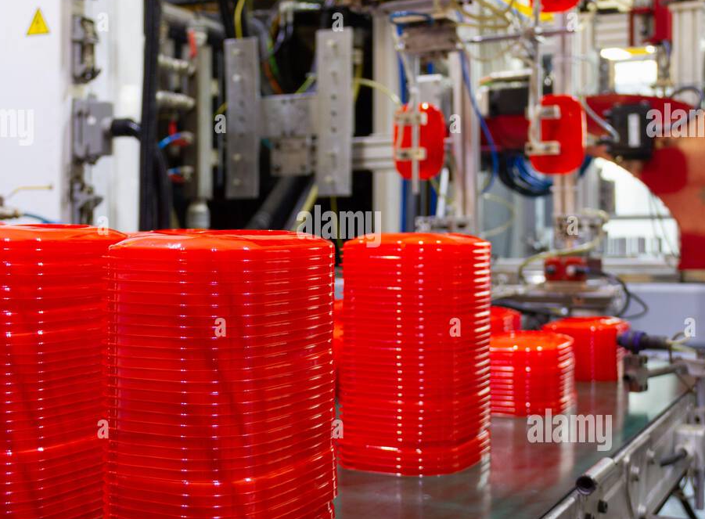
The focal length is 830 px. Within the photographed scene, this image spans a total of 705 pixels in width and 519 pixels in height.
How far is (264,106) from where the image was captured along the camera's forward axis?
136 inches

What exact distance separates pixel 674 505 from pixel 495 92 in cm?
182

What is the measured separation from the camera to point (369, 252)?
44.9 inches

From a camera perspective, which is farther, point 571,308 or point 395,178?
point 395,178

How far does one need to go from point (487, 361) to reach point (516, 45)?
76.7 inches

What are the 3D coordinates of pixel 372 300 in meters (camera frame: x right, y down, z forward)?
(0.03, 0.06, 1.14)

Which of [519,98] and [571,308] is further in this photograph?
[519,98]

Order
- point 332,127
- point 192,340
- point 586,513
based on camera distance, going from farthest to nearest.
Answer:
point 332,127, point 586,513, point 192,340

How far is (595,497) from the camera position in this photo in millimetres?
1106

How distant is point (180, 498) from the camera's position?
2.33 feet

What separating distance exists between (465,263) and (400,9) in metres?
1.23

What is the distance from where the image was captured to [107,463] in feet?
2.44

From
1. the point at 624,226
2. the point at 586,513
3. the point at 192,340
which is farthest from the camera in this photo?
the point at 624,226

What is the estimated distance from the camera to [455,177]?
3.08 m

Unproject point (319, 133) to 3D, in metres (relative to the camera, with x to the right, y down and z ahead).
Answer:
(-0.13, -0.50, 3.32)

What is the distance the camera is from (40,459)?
2.57 feet

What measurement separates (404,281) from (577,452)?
16.1 inches

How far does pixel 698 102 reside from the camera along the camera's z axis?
12.5ft

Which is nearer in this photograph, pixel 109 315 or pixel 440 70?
pixel 109 315

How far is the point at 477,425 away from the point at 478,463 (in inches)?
2.1

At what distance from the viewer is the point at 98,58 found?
8.01 feet

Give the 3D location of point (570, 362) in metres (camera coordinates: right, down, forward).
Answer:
(0.42, 0.20, 1.62)

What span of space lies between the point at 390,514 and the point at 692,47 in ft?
11.8
